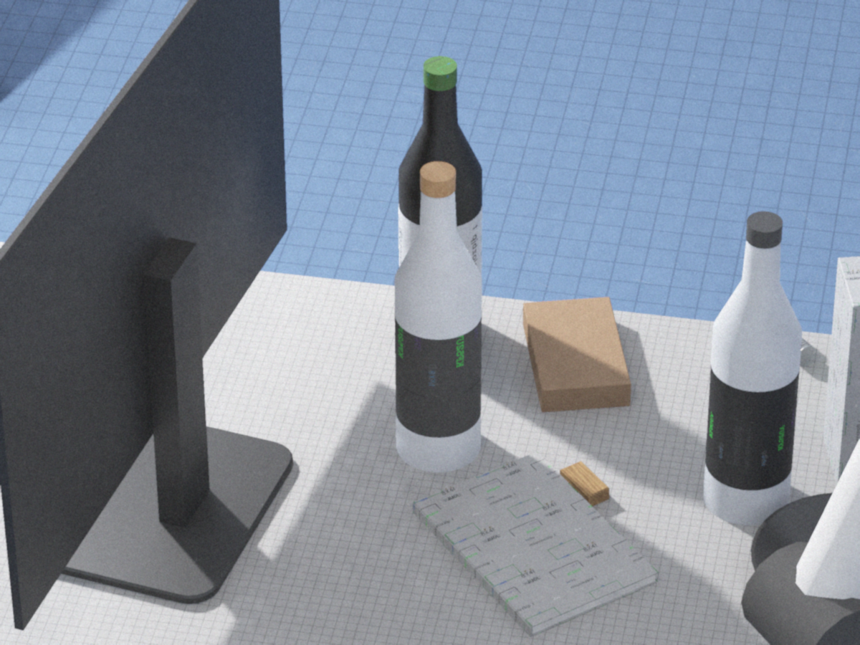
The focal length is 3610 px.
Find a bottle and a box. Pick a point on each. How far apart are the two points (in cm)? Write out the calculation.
Bottle: at (438, 336), depth ≈ 311.6 cm
Box: at (576, 355), depth ≈ 329.9 cm
Offset across the image ≈ 12.8 cm
Depth offset = 329.9 - 311.6 = 18.3 cm
Straight-line distance = √(offset across the image² + depth offset²) = √(12.8² + 18.3²) = 22.3 cm
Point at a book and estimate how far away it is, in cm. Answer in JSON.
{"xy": [534, 543], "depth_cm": 311.6}
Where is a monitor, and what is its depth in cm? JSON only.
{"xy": [144, 322], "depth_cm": 300.8}
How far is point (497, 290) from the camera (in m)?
4.681
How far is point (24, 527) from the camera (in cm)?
284.6
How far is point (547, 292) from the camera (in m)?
4.678
